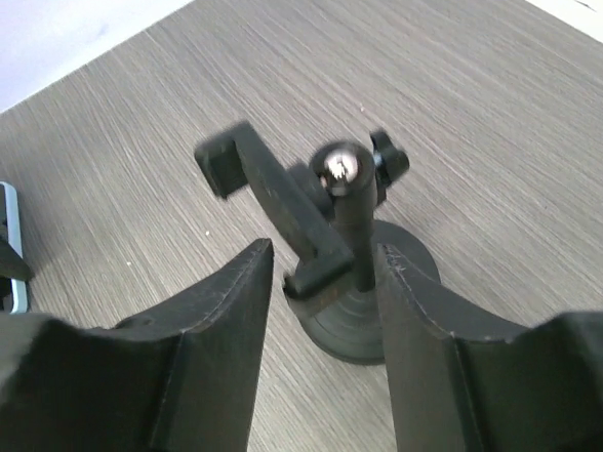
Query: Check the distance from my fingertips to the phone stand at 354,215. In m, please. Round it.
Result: roughly 0.02 meters
